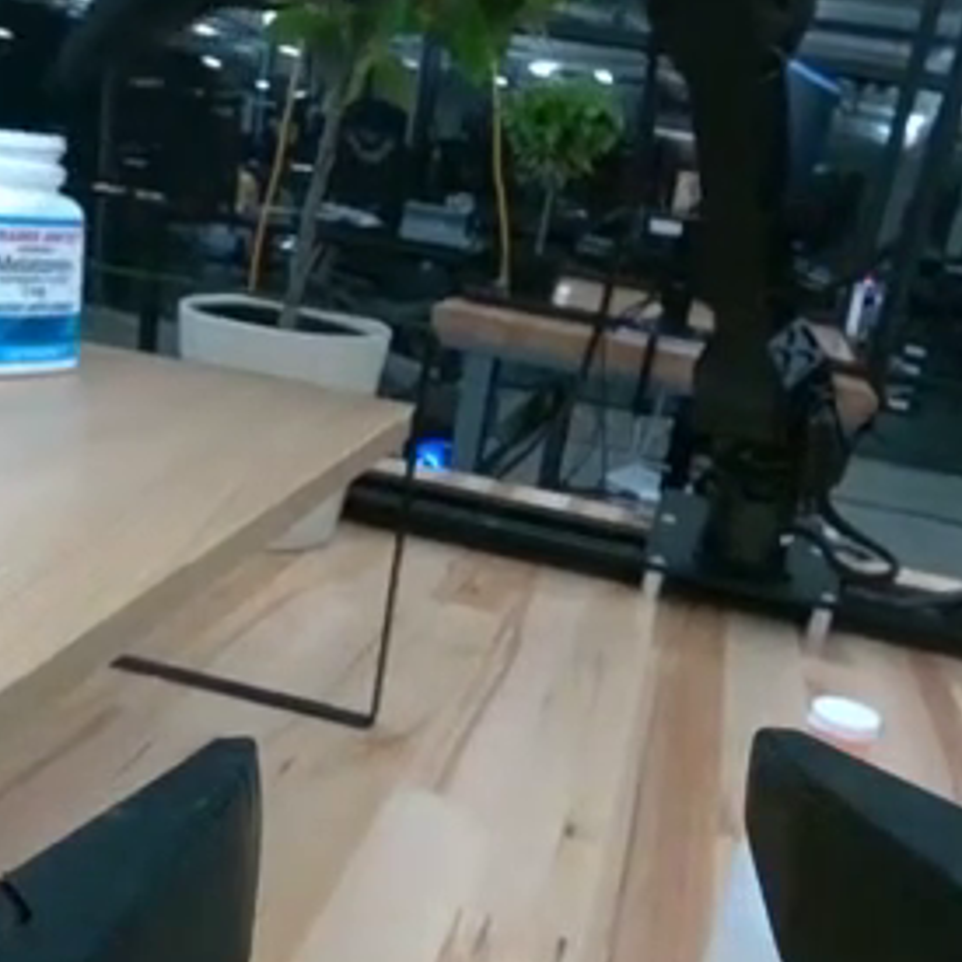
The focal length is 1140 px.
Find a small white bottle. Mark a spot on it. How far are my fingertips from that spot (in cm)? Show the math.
Where the fingertips would meet: at (504, 791), depth ≈ 11.0 cm
Small white bottle: at (5, 225), depth ≈ 38.9 cm
Ahead = object depth − fingertip depth = 38.9 − 11.0 = 27.9 cm
Right of the fingertips ≈ -14.6 cm
Down from the fingertips ≈ -14.5 cm
Distance = √(ahead² + right² + down²) = √(27.9² + (-14.6)² + (-14.5)²) = 34.7 cm
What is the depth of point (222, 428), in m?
0.39
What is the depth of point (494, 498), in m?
0.82
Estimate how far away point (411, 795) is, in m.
0.47
